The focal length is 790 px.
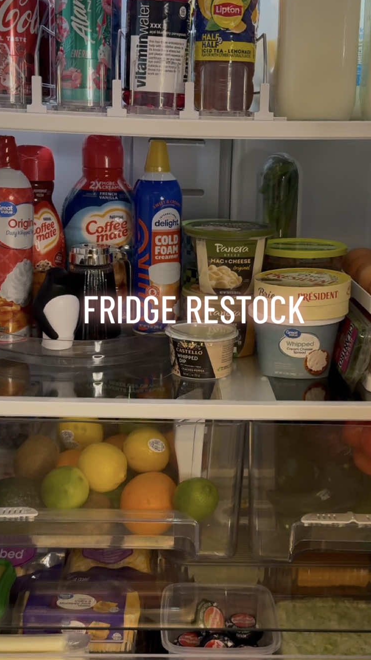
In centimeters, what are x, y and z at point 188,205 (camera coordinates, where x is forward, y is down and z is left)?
(154, -24, -1)

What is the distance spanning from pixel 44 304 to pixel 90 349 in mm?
102

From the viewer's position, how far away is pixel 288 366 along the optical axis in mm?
1172

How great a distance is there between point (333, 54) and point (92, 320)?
0.52 meters

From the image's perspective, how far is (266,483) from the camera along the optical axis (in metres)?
1.18

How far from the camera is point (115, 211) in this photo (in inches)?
49.6

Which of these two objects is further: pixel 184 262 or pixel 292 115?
pixel 184 262

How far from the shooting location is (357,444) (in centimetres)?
112

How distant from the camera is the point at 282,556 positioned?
118 centimetres

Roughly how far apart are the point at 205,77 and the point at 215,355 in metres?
0.38

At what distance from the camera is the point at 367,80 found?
1.07 meters

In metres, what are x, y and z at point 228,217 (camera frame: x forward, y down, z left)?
(1.54, -0.22, -0.08)

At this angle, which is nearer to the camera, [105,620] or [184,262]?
[105,620]

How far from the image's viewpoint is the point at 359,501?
1152mm

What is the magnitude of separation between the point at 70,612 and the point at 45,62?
79 centimetres

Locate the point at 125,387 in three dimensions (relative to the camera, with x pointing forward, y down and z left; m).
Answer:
(1.15, 0.08, 0.09)

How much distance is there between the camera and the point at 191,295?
1.23 metres

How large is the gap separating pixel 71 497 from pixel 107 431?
11 centimetres

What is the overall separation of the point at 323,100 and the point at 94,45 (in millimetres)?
315

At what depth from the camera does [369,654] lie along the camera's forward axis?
43.1 inches
